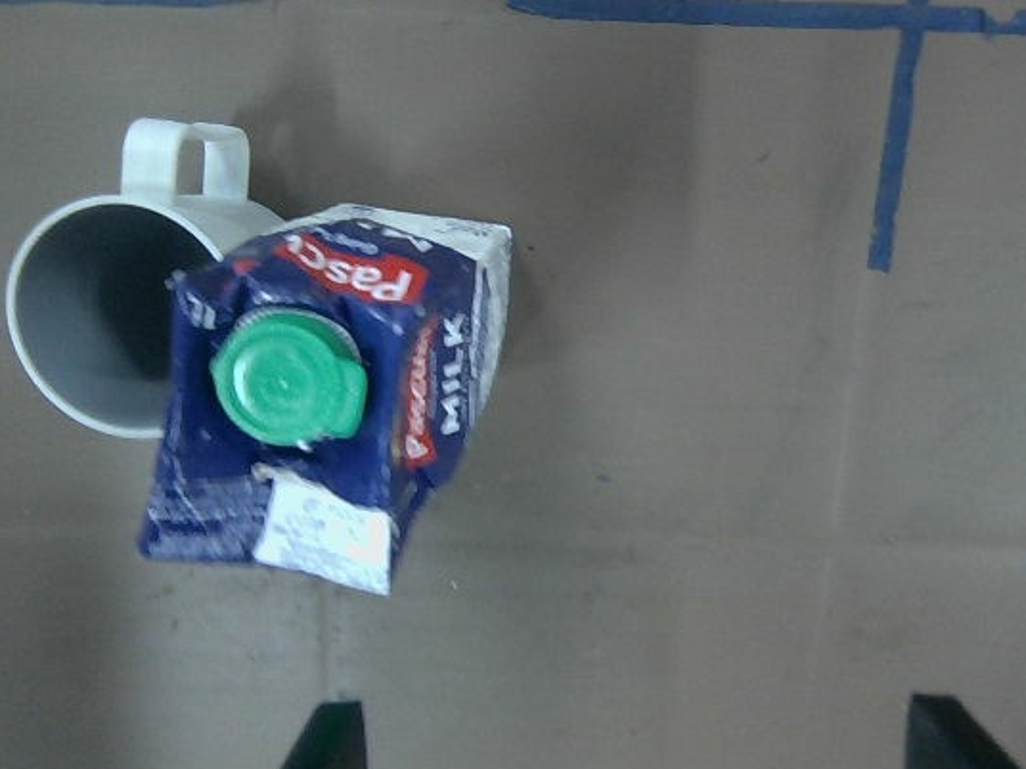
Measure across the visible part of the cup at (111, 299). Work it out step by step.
Actual size: about 11.9 cm
Edge pixels: (53, 404), (212, 123)
Size in the image = sqrt((212 - 53)^2 + (404 - 123)^2) = 323 px
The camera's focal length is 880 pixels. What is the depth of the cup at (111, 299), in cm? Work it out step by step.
Depth = focal length * actual size / size in the image = 880 * 11.9 / 323 = 32.4 cm
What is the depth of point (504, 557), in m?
0.431
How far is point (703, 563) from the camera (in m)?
0.432
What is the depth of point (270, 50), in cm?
36.6
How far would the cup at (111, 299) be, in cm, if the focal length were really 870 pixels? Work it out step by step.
Depth = focal length * actual size / size in the image = 870 * 11.9 / 323 = 32.1 cm
